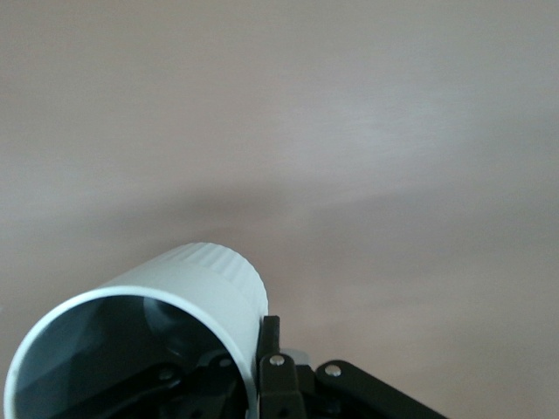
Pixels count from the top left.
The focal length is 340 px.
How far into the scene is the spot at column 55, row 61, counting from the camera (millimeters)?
310 mm.
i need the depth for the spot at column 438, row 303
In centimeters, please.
33.2 cm.
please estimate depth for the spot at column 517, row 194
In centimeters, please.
31.6 cm.
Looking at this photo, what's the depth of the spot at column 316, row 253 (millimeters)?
329 mm.
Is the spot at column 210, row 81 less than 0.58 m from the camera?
Yes.
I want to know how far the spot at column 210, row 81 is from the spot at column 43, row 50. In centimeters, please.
15.8 cm.
